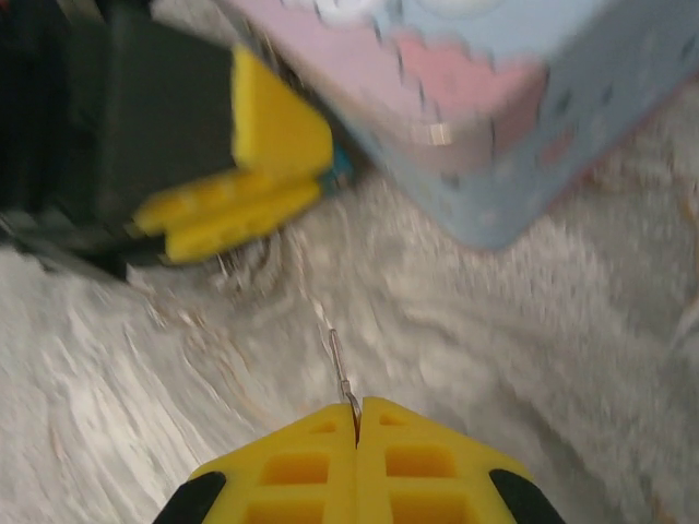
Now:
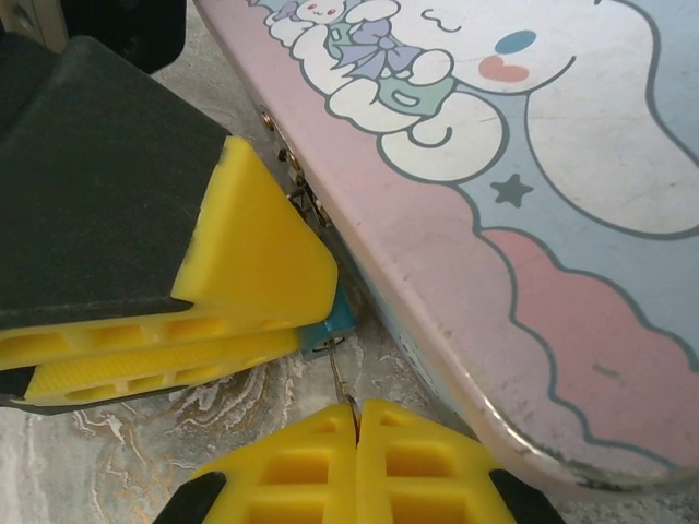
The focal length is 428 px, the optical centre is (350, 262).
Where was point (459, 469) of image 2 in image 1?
on the gripper
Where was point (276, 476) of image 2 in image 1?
on the gripper
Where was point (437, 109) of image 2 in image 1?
out of view
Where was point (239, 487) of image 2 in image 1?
on the gripper
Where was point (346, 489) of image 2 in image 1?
on the gripper
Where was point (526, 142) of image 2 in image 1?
out of view
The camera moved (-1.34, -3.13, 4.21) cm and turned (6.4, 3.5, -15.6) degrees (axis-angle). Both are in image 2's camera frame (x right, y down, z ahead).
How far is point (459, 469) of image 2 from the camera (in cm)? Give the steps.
Same point in image 1: it moves with the camera, so can't triangulate
Depth: about 6.4 cm
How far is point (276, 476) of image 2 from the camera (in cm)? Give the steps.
Same point in image 1: it moves with the camera, so can't triangulate
Depth: about 7.3 cm
